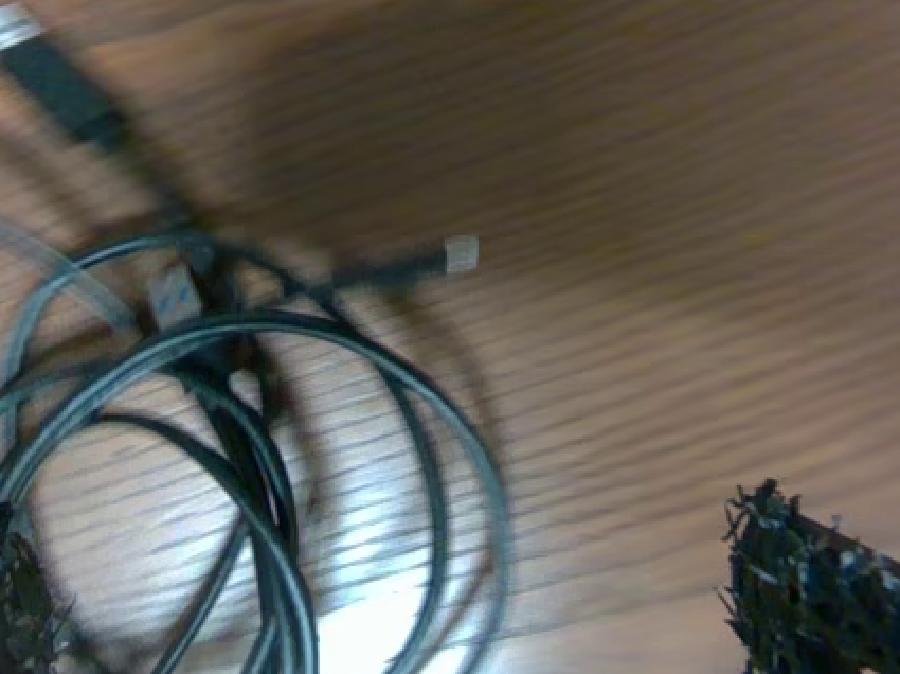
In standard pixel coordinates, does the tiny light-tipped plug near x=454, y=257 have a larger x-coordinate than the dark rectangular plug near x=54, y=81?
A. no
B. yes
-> B
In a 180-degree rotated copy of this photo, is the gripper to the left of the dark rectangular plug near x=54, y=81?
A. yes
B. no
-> A
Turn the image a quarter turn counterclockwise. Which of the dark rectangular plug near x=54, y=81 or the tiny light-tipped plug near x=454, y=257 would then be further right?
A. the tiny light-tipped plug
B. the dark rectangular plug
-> A
